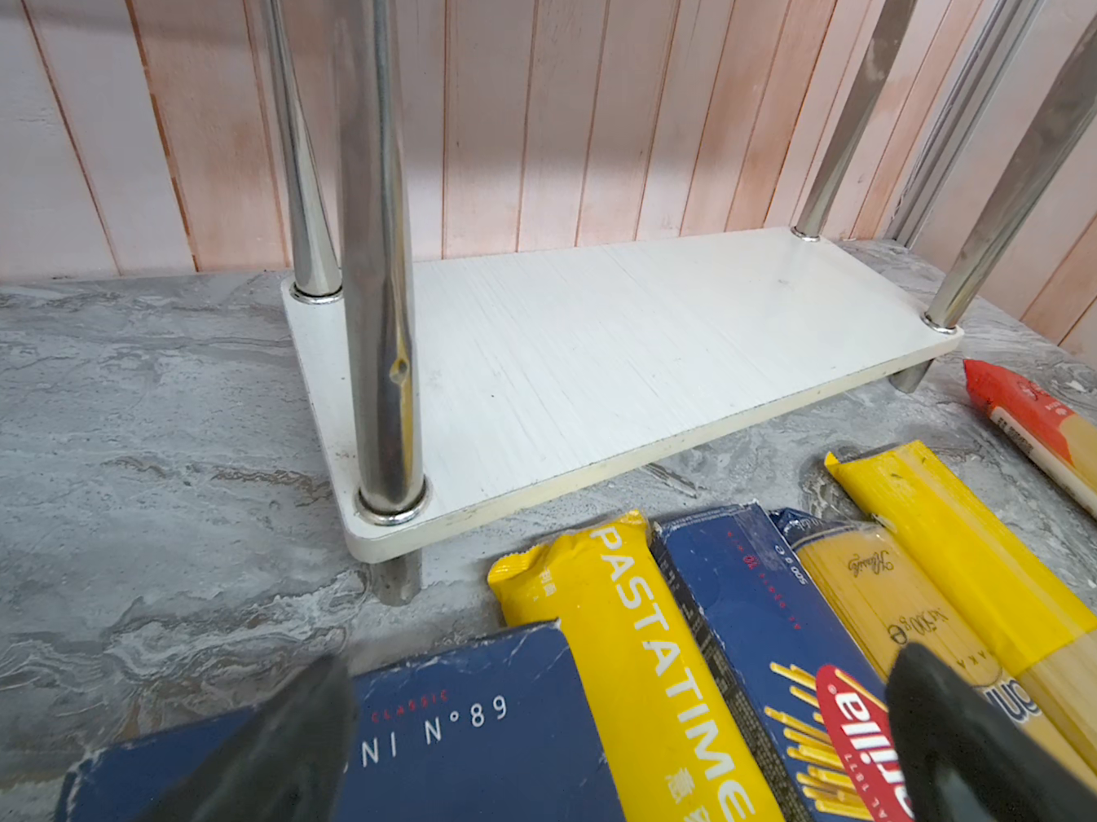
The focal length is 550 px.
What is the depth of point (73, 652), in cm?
22.5
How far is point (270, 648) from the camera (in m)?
0.241
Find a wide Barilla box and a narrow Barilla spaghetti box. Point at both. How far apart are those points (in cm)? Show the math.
Wide Barilla box: at (474, 755), depth ~ 17.2 cm
Narrow Barilla spaghetti box: at (800, 684), depth ~ 23.8 cm
Offset across the image ~ 12.5 cm
Depth offset = 23.8 - 17.2 = 6.6 cm
Total distance = sqrt(offset across the image**2 + depth offset**2) = sqrt(12.5**2 + 6.6**2) = 14.1 cm
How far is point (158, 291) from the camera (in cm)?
40.0
